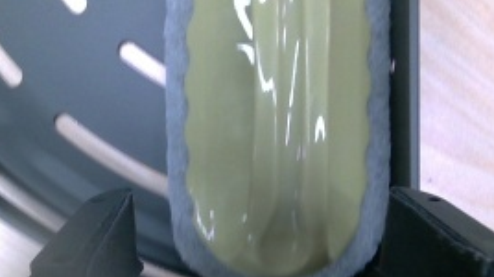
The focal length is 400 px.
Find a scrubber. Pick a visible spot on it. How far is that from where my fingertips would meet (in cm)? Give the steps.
Where the fingertips would meet: pixel (255, 213), depth ≈ 11.2 cm
Scrubber: pixel (277, 50), depth ≈ 12.4 cm
Forward = object depth - fingertip depth = 12.4 - 11.2 = 1.2 cm
Right of the fingertips ≈ 0.8 cm
Down from the fingertips ≈ -5.0 cm
Distance = √(forward² + right² + down²) = √(1.2² + 0.8² + (-5.0)²) = 5.2 cm
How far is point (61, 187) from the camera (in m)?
0.17
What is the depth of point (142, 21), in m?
0.16
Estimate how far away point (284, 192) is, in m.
0.13
